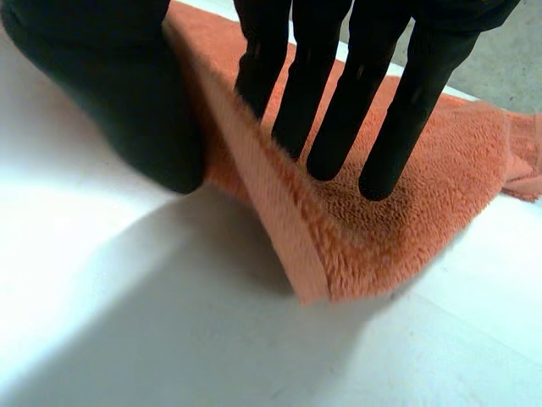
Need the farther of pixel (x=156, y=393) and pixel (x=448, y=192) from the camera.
pixel (x=448, y=192)
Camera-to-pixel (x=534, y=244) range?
199 mm
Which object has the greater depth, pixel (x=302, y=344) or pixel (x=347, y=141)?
pixel (x=347, y=141)
